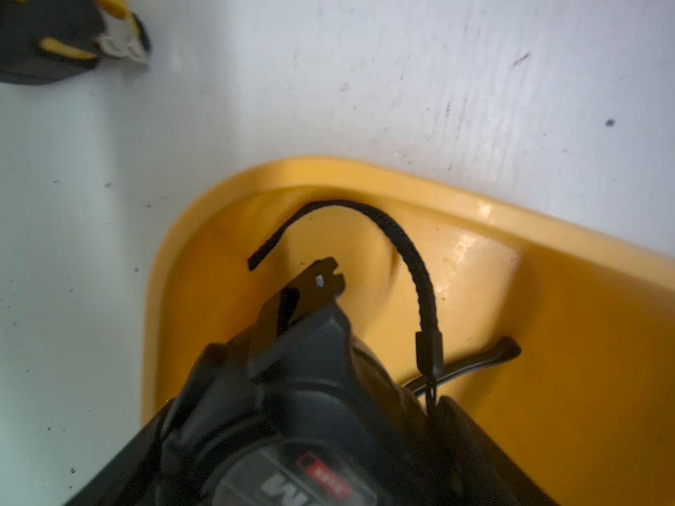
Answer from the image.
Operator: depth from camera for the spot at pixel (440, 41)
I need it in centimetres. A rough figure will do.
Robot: 10
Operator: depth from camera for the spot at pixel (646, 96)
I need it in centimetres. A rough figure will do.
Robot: 11
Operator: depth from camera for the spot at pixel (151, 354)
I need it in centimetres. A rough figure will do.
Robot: 8
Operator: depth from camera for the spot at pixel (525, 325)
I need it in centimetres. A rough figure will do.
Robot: 14
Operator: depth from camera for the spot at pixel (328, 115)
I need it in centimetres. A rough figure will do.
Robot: 11
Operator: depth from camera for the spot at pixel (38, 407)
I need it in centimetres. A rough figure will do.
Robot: 19
